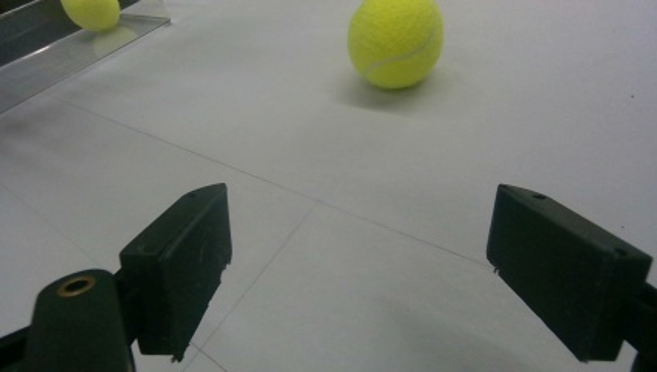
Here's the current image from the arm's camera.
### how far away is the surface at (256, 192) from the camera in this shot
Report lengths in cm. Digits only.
20.4

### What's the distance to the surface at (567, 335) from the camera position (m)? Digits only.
0.074

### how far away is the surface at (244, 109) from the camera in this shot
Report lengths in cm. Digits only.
27.2

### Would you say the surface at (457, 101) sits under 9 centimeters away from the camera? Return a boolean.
False

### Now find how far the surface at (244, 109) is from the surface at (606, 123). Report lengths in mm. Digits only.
243

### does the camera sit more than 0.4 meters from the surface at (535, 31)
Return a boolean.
False

